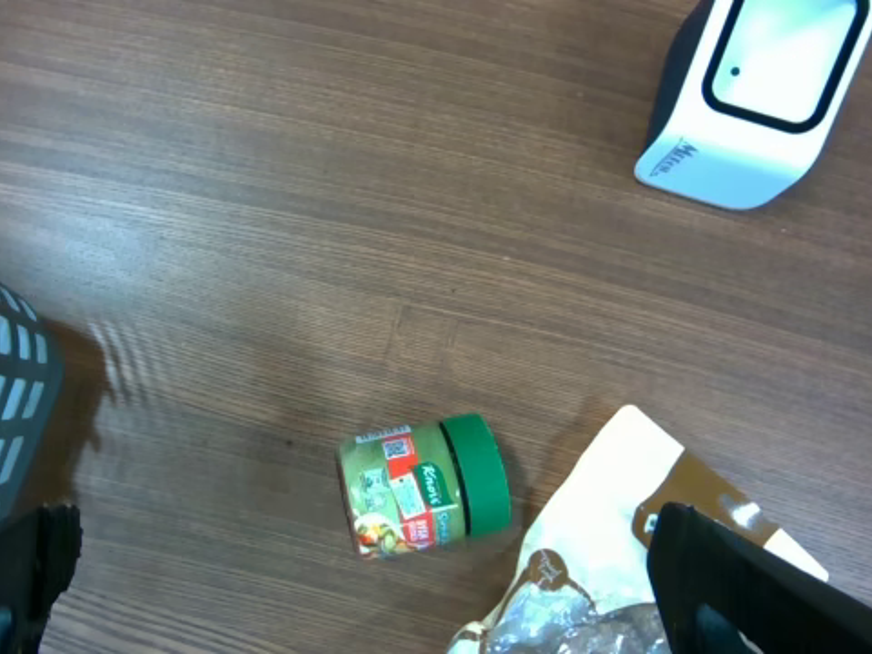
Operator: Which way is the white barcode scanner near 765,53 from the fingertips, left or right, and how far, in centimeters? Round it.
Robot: 24 cm right
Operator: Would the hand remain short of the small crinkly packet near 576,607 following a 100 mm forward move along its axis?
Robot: Yes
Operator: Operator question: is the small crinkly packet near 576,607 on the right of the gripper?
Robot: Yes
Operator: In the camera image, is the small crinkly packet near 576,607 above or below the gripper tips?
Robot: Below
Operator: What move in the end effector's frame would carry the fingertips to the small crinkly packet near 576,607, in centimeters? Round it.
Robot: 13 cm right, then 24 cm down, then 17 cm forward
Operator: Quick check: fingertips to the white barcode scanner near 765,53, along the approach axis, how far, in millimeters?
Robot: Approximately 300 mm
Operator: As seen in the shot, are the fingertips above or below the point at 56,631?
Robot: Above
